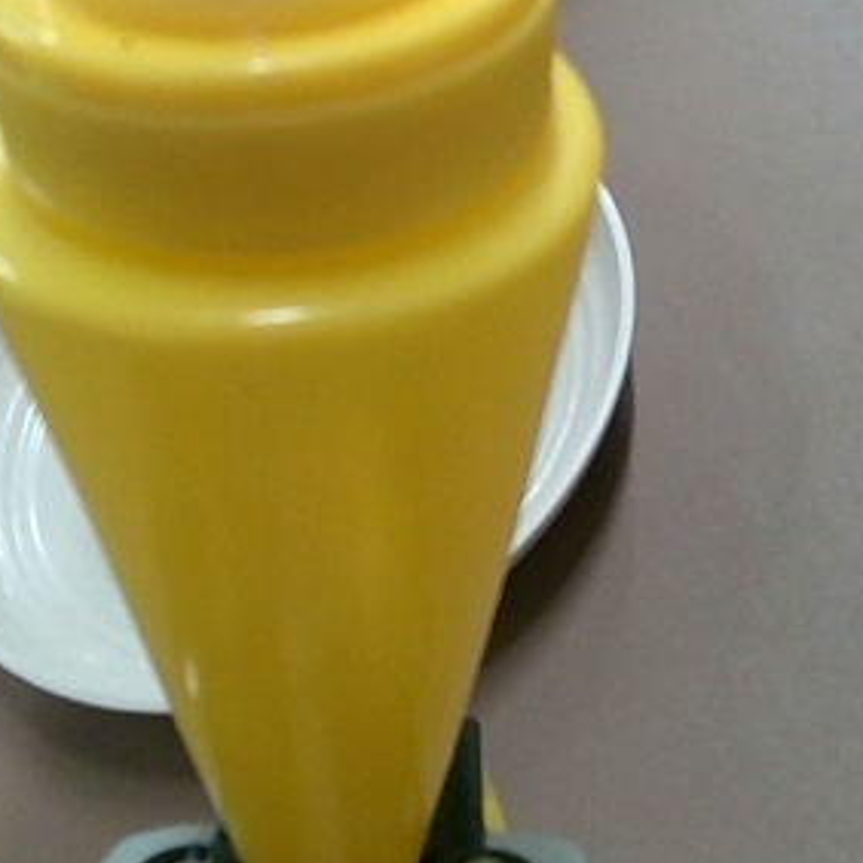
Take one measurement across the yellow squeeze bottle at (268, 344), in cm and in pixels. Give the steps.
True size ≈ 4.0 cm
Edges: (51, 433), (593, 213)
Size in the image = √((593 − 51)² + (433 − 213)²) = 585 px
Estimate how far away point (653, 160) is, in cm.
34.4
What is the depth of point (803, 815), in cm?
22.7
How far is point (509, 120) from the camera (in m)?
0.075
